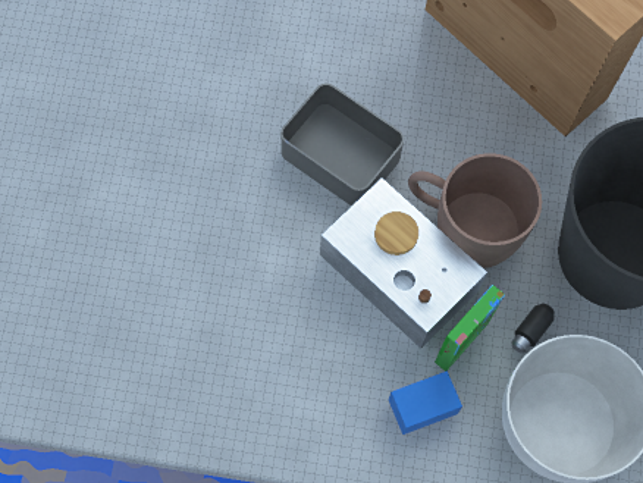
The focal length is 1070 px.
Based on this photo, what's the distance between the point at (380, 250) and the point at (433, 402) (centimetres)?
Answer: Approximately 16.2 cm
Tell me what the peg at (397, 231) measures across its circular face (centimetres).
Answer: Approximately 4.4 cm
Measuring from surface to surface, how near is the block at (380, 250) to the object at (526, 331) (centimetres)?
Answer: Approximately 5.6 cm
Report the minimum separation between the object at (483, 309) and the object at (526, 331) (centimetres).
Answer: Approximately 2.7 cm
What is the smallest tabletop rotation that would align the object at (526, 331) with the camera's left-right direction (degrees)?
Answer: Approximately 52 degrees
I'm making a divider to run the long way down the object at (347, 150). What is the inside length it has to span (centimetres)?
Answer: Approximately 10.8 cm
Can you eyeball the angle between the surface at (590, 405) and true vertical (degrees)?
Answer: Approximately 90 degrees
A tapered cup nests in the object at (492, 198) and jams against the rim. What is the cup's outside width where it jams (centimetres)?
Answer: Approximately 9.2 cm
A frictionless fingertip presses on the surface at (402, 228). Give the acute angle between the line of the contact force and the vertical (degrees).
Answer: Approximately 0 degrees
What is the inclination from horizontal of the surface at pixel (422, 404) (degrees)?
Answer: Approximately 0 degrees
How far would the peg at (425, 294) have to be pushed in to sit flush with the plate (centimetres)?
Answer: Approximately 0.9 cm
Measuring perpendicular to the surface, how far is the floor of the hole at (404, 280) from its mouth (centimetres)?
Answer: Approximately 1.6 cm
